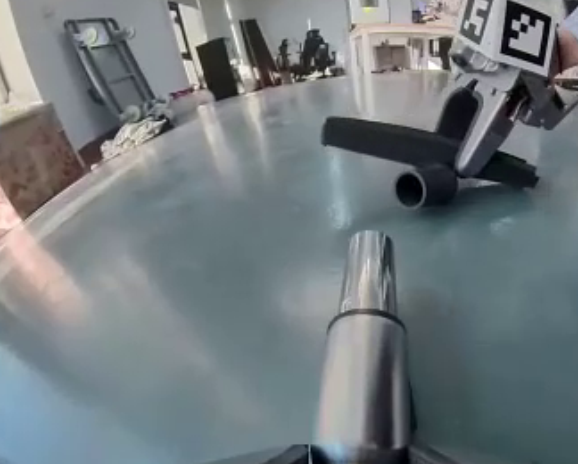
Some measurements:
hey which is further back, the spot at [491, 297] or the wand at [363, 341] the spot at [491, 297]
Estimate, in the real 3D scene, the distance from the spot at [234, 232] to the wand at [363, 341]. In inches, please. 9.3 in
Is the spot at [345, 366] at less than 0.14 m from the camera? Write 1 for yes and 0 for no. 1
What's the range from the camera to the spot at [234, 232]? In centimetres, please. 31.3 cm
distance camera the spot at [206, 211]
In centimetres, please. 38.9 cm
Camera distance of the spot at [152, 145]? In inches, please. 51.5 in
